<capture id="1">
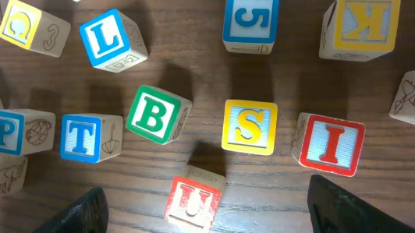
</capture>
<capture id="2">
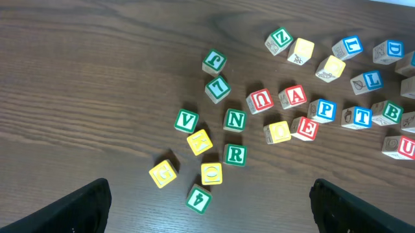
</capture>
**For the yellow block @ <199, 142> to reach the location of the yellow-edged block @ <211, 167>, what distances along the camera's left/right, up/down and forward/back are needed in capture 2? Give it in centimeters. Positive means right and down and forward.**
1.7, 3.7, -0.5

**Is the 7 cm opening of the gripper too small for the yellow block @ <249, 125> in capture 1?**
No

